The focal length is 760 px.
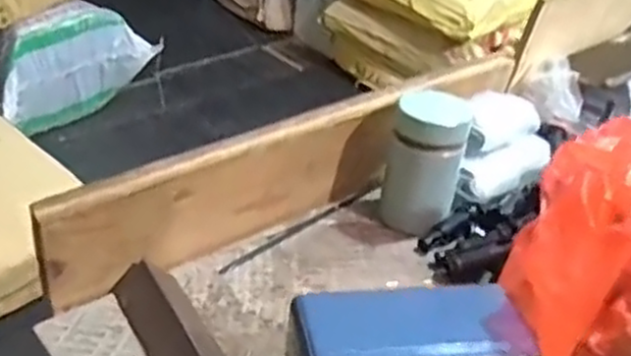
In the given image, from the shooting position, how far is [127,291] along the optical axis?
23.36 inches

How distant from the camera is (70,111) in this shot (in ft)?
8.31

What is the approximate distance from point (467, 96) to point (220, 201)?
30.8 cm

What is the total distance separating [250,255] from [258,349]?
0.359 ft

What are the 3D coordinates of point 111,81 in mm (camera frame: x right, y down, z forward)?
(-704, -331, 2568)

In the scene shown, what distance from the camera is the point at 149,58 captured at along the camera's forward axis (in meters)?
2.58

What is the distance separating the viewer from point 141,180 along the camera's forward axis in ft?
1.84

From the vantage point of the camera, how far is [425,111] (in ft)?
2.22

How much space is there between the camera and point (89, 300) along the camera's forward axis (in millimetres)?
589

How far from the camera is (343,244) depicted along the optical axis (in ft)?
2.29

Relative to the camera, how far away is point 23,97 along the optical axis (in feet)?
7.77

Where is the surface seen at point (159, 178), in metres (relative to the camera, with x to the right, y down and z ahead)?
(-0.119, 0.000, 0.570)

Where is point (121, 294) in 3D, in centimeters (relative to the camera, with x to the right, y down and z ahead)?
(-15.5, 9.2, 59.2)

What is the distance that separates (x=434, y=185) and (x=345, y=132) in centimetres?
9.2

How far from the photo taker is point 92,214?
534 mm

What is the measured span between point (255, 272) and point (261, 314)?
48 mm

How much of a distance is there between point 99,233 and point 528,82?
53.5cm

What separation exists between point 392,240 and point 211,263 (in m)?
0.17
